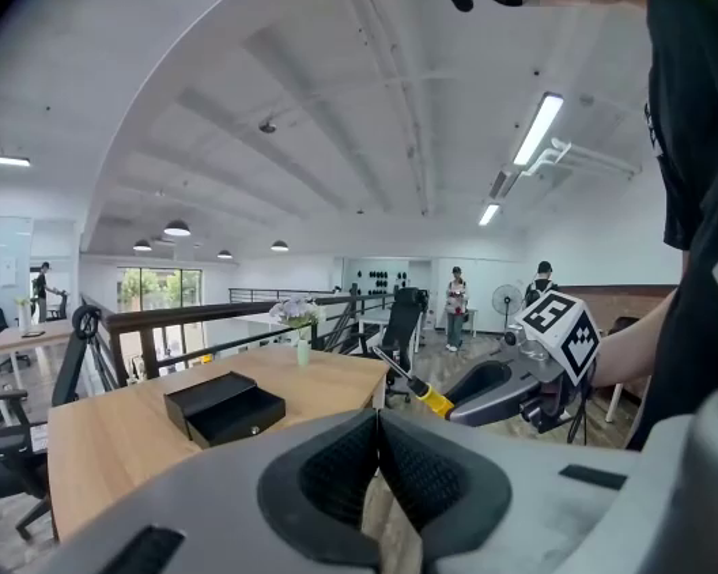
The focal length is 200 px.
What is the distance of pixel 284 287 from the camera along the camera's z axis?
6145 mm

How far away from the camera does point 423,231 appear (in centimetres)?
539.3

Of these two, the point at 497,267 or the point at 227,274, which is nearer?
the point at 497,267

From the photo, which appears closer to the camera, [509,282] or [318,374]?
[318,374]

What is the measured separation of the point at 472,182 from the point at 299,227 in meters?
4.814

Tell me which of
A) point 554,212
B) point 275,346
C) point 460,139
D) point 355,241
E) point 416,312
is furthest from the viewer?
point 355,241

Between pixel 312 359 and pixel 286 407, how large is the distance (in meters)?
0.441

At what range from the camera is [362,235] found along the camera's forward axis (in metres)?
5.830

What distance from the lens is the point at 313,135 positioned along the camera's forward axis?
2.984 metres

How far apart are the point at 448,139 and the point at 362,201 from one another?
2.936m

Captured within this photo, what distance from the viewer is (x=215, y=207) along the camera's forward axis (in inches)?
183.28

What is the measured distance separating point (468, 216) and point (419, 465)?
603.8 centimetres

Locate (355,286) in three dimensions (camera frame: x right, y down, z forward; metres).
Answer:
(-0.099, -0.022, 5.831)

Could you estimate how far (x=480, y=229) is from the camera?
4.874m

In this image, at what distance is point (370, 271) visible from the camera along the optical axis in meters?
5.822

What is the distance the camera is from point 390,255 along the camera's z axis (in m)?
5.604

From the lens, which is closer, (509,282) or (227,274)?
(509,282)

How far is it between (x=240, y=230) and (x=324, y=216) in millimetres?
2809

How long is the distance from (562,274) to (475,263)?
7.116 ft

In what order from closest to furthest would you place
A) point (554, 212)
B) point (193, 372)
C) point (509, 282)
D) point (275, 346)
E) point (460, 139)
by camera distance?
point (193, 372) → point (275, 346) → point (460, 139) → point (554, 212) → point (509, 282)

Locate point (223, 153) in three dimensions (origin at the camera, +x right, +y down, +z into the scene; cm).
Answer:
(-246.0, -246.6, 313.3)

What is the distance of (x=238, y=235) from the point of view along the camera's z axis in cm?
629.0

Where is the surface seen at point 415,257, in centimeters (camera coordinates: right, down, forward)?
(150.5, -80.6, 541.6)
